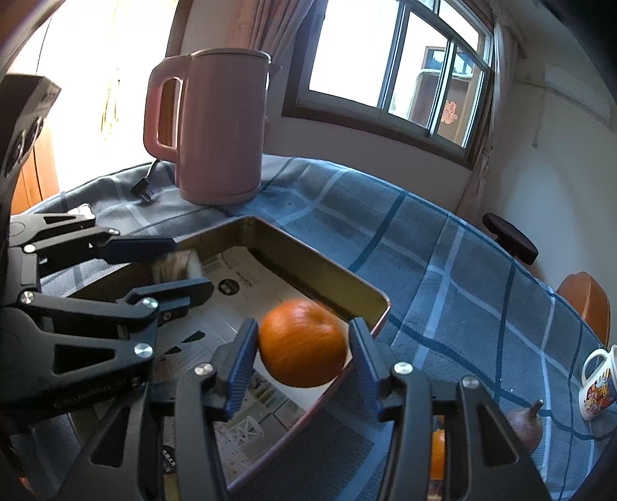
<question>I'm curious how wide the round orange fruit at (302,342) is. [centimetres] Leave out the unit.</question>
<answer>4.0</answer>
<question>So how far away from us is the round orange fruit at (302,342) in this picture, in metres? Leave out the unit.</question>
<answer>0.096</answer>
